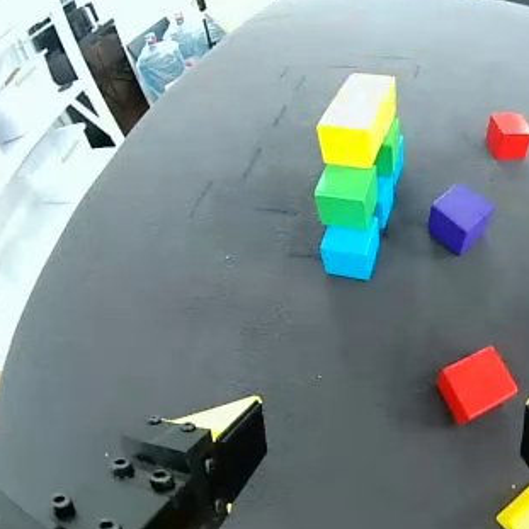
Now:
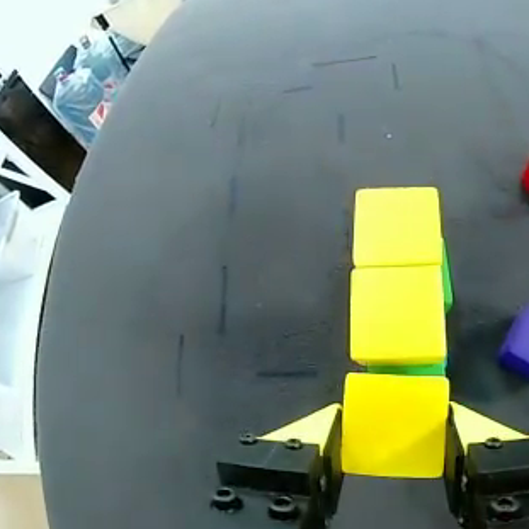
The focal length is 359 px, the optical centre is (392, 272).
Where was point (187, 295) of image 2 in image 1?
[225, 162]
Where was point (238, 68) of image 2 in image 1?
[308, 48]
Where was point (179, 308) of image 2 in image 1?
[215, 169]
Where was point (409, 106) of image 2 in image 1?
[419, 87]
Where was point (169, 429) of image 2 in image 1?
[169, 239]
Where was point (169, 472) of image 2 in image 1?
[152, 270]
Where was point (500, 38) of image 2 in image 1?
[508, 62]
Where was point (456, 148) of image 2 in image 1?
[443, 114]
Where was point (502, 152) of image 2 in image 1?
[477, 122]
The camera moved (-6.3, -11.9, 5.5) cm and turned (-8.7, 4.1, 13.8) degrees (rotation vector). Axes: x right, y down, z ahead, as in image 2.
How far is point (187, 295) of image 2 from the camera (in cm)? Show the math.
Match in image 1: (225, 162)
Lens distortion: too large to triangulate
Depth ~ 21.5 cm
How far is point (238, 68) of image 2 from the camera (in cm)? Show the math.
Match in image 1: (308, 48)
Lens distortion: too large to triangulate
Depth ~ 29.9 cm
